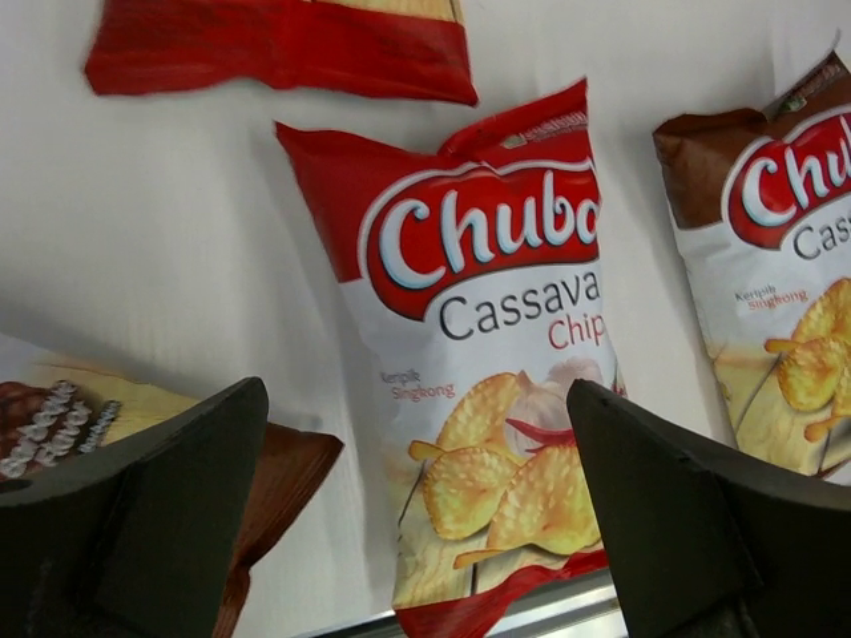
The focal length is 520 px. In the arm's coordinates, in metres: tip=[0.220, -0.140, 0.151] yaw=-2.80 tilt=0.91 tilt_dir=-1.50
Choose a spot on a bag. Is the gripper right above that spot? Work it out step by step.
Bag: at (462, 249)
Spot straight below the gripper: (338, 356)
Error right in the picture ~ 0.038 m
Error up in the picture ~ 0.050 m
Picture right, in the arm's axes = (cos(yaw), sin(yaw)) = (cos(-2.80), sin(-2.80)) = (-0.942, -0.335)
Picture up, in the arm's axes = (-sin(yaw), cos(yaw)) = (0.335, -0.942)
Move = error right * picture right + error up * picture up = 0.038 * (-0.942, -0.335) + 0.050 * (0.335, -0.942) = (-0.019, -0.060) m
Target = tip + move = (0.220, -0.140) + (-0.019, -0.060) = (0.201, -0.200) m
Length of the move = sqrt((-0.019)**2 + (-0.060)**2) = 0.063 m
Lined up (within 0.02 m)? 0.063 >= 0.02, so no
